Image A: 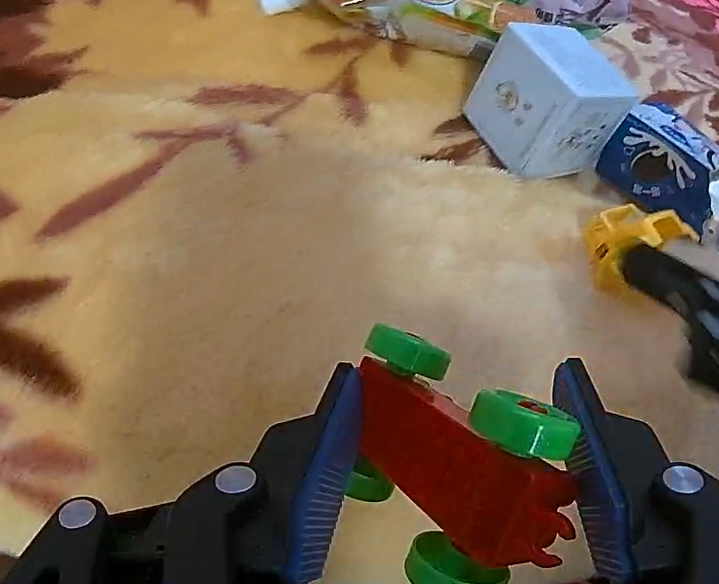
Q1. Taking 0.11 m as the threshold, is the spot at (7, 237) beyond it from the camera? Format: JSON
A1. {"result": true}

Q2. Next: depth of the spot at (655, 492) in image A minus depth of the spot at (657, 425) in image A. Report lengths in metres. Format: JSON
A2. {"result_m": -0.121}

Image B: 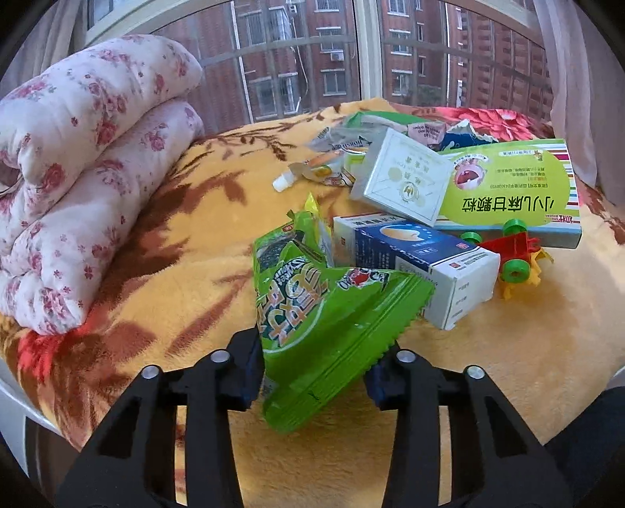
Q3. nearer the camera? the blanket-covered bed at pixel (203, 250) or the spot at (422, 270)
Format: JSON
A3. {"result": "spot at (422, 270)"}

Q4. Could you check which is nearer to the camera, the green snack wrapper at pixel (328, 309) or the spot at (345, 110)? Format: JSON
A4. {"result": "green snack wrapper at pixel (328, 309)"}

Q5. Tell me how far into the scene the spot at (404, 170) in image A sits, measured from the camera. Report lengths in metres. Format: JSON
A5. {"result_m": 0.246}

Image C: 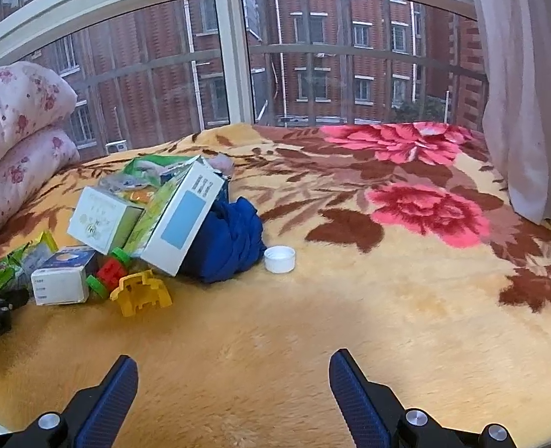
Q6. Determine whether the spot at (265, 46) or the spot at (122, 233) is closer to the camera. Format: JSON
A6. {"result": "spot at (122, 233)"}

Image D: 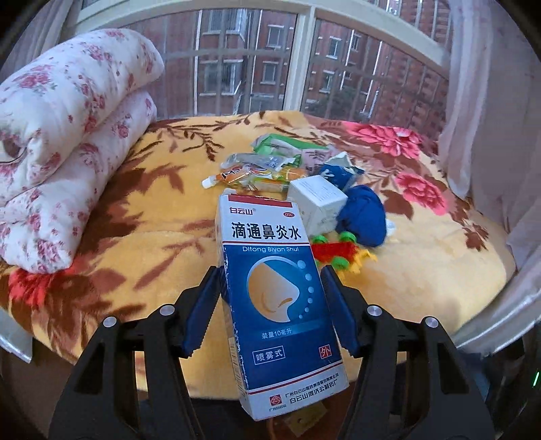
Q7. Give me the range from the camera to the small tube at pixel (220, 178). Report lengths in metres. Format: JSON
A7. {"result_m": 0.320}

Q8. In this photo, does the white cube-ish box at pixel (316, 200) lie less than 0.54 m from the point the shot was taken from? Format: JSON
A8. {"result": true}

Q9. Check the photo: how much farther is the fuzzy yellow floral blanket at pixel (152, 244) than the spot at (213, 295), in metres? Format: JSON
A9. {"result_m": 0.137}

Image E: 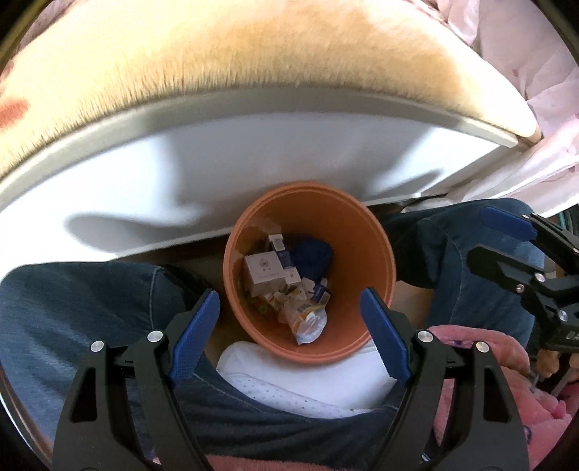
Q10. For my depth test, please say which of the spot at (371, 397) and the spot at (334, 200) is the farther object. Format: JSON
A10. {"result": "spot at (334, 200)"}

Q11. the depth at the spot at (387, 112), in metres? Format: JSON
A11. {"result_m": 0.152}

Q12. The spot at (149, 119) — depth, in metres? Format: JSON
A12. {"result_m": 0.093}

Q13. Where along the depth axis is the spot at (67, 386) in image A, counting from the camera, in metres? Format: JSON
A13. {"result_m": 0.154}

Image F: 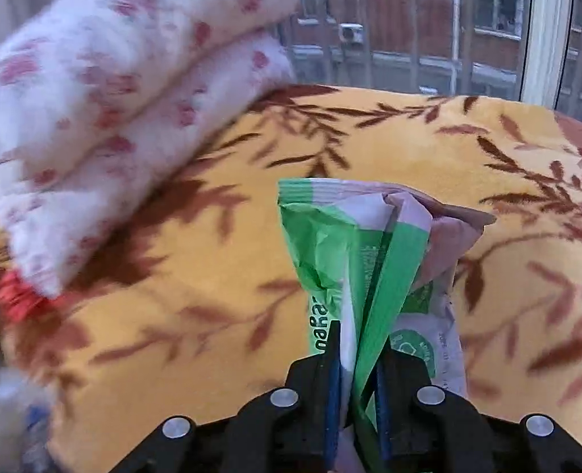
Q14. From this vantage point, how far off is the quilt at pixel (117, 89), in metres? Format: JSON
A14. {"result_m": 0.348}

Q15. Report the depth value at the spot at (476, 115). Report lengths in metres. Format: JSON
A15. {"result_m": 0.430}

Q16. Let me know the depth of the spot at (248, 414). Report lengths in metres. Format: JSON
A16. {"result_m": 0.072}

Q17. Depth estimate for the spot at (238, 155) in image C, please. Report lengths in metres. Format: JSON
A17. {"result_m": 0.602}

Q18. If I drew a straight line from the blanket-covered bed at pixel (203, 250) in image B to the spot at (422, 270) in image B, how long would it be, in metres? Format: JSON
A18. {"result_m": 0.196}

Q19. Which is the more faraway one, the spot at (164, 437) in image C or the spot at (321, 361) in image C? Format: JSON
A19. {"result": "spot at (321, 361) in image C"}

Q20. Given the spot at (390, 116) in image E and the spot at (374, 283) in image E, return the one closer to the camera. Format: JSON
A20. {"result": "spot at (390, 116) in image E"}

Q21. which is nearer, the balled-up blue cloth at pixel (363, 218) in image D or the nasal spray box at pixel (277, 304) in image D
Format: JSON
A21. {"result": "nasal spray box"}

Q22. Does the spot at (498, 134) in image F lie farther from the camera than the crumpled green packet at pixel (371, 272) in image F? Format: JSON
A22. {"result": true}

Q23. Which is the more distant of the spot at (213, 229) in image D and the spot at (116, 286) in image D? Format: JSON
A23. {"result": "spot at (213, 229) in image D"}

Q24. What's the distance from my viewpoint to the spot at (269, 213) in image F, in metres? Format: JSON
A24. {"result_m": 0.372}

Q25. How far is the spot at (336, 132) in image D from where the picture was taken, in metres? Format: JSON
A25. {"result_m": 0.617}

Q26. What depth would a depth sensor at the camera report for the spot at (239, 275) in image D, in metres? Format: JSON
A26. {"result_m": 0.090}

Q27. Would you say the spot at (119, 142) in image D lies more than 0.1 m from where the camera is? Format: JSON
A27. {"result": true}

